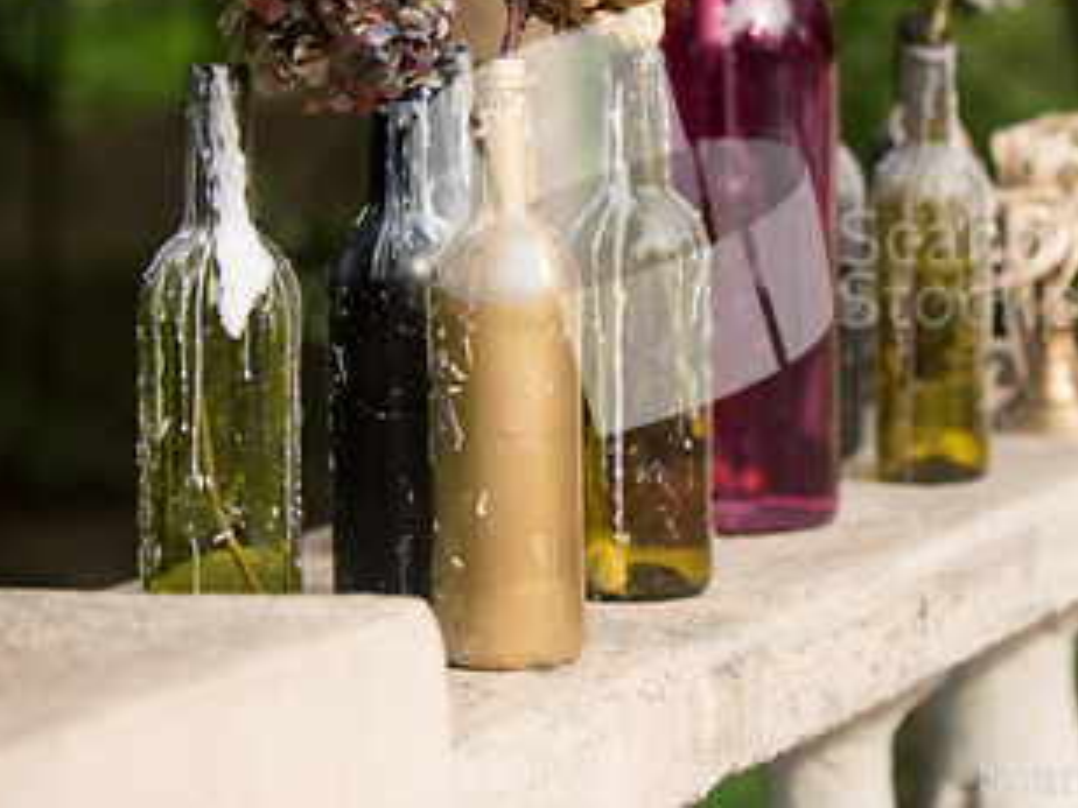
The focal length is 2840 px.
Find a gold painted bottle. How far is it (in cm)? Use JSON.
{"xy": [509, 410], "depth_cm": 135.3}
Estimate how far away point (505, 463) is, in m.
1.36
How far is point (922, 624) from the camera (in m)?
1.57
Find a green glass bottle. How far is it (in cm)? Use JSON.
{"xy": [645, 351], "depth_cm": 145.9}
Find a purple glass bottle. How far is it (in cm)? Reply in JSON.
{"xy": [754, 148], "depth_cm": 162.3}
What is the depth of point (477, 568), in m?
1.37
